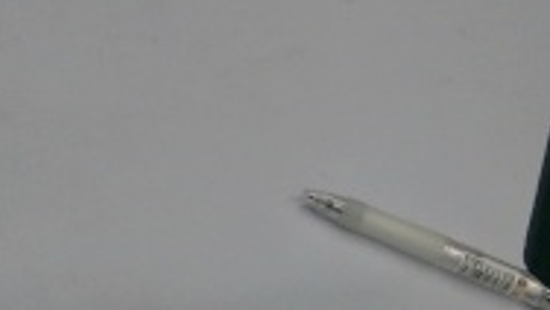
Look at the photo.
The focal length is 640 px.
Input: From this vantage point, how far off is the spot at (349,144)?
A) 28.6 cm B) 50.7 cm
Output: A)
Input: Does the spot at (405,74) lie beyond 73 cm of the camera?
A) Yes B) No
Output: B)
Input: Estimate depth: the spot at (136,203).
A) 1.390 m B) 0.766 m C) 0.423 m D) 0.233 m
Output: D)
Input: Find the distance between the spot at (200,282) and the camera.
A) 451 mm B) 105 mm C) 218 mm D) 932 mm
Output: C)
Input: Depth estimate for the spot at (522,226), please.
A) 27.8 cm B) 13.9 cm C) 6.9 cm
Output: A)
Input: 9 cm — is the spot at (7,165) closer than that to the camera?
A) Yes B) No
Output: B)
